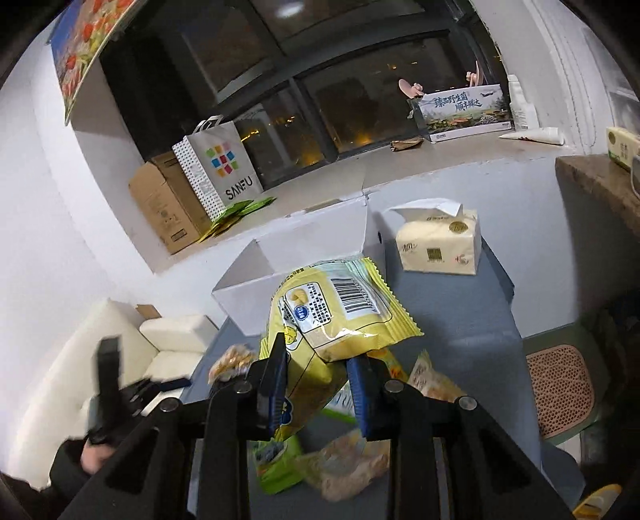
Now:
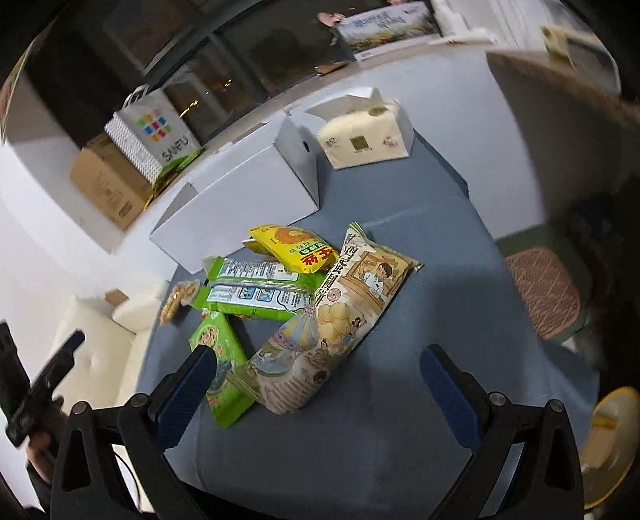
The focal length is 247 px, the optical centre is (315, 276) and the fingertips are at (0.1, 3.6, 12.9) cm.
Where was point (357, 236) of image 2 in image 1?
[426, 368]
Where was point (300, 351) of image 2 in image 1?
[363, 459]
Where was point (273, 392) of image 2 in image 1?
[333, 485]
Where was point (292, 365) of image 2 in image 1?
[355, 469]
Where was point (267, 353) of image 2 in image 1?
[332, 455]
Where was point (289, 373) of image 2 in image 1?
[351, 474]
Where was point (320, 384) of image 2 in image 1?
[370, 483]
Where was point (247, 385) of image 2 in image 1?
[303, 470]
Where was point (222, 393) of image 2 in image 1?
[271, 467]
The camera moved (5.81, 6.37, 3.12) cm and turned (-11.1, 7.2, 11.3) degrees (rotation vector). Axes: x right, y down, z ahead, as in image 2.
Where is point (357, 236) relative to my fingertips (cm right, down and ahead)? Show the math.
In image 1: (426, 368)
Lens distortion: too large to triangulate
Depth by eye ≈ 21.4 cm
Right of the camera = (x - centre x) * depth / focal length = (357 - 315) * 21.4 / 247 = 3.6 cm
Down from the camera = (y - centre y) * depth / focal length = (236 - 276) * 21.4 / 247 = -3.5 cm
From the fingertips = (right, down, depth) - fingertips = (3.6, -3.5, 21.4) - (0.1, 3.6, 12.9) = (3.5, -7.1, 8.5) cm
Would closing now pinch that exact spot? no
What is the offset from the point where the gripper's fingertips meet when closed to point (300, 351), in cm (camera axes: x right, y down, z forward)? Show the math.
In image 1: (363, 459)
Lens distortion: too large to triangulate
Depth by eye ≈ 17.5 cm
Right of the camera ≈ -1.1 cm
Down from the camera ≈ 5.5 cm
From the fingertips = (right, down, depth) - fingertips = (-1.1, 5.5, 17.5) - (0.1, 3.6, 12.9) = (-1.2, 1.9, 4.6) cm
Would closing now pinch that exact spot? no
